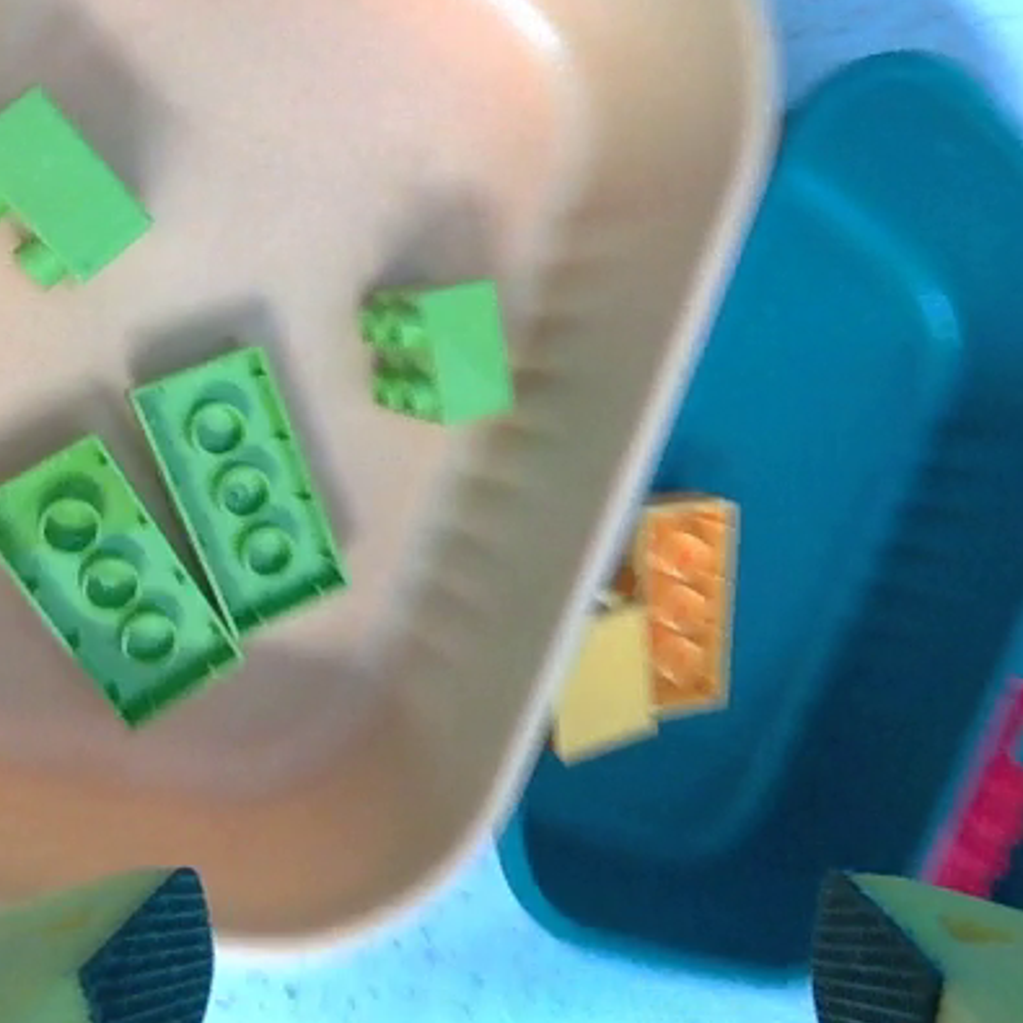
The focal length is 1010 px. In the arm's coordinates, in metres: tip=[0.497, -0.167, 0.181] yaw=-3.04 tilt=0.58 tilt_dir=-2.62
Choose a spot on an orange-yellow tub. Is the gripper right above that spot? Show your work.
Orange-yellow tub: pixel (317, 115)
Spot straight below the gripper: (148, 551)
Offset right in the picture ≈ 0.049 m
Offset up in the picture ≈ 0.099 m
Picture right, in the arm's axes = (cos(yaw), sin(yaw)) = (cos(-3.04), sin(-3.04)) = (-0.995, -0.101)
Picture up, in the arm's axes = (-sin(yaw), cos(yaw)) = (0.101, -0.995)
Move = offset right × picture right + offset up × picture up = 0.049 × (-0.995, -0.101) + 0.099 × (0.101, -0.995) = (-0.039, -0.103) m
Target = tip + move = (0.497, -0.167) + (-0.039, -0.103) = (0.458, -0.270) m
Length of the move = √((-0.039)² + (-0.103)²) = 0.110 m
Lined up (within 0.02 m)? 0.110 ≥ 0.02, so no
